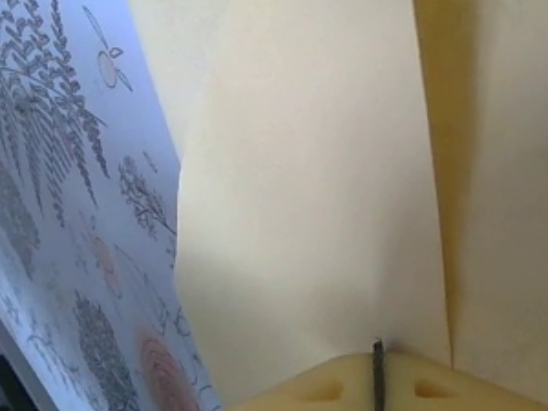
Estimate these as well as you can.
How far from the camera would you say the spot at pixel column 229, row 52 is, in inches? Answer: 3.7 in
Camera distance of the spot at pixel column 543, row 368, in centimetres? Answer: 7.2 cm
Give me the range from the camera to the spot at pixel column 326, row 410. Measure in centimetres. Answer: 7.7 cm
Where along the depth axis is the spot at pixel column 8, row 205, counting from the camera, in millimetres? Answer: 303 mm
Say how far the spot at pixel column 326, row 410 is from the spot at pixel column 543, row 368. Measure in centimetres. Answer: 2.3 cm
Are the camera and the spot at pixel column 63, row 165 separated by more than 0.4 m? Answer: No
